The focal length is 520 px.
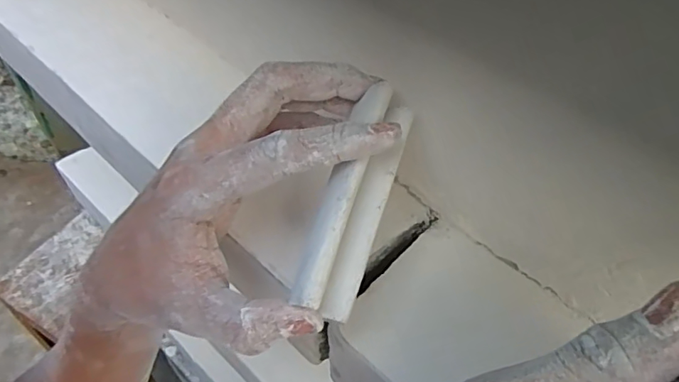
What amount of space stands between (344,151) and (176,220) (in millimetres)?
78

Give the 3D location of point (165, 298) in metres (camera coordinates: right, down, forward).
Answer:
(-0.075, 0.047, 0.225)

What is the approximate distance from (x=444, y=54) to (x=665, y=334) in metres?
0.140

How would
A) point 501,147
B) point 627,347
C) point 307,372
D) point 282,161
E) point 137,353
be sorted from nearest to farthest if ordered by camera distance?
point 627,347 < point 282,161 < point 501,147 < point 137,353 < point 307,372

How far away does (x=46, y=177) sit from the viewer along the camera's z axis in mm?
2341

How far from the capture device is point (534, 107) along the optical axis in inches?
7.80

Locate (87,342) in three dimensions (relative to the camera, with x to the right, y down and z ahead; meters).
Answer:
(-0.137, 0.083, 0.286)

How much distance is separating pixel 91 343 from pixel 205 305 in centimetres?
11.1

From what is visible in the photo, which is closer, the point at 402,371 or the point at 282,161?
the point at 282,161

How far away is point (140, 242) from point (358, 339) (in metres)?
0.107

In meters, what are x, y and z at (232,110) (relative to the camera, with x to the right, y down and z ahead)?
(-0.046, -0.035, 0.230)

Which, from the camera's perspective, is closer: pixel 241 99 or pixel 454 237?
pixel 241 99

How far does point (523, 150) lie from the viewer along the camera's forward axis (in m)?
0.216

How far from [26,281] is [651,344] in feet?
5.170

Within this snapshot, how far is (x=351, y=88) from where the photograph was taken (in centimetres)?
23.2

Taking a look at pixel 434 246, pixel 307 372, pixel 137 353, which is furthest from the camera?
pixel 307 372

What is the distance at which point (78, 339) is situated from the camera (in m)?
0.285

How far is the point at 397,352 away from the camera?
23.0 centimetres

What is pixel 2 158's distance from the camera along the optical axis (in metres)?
2.436

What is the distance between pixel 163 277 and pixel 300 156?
0.084 meters

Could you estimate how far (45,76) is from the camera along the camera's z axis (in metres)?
0.387

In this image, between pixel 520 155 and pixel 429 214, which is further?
pixel 429 214

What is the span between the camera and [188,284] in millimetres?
222
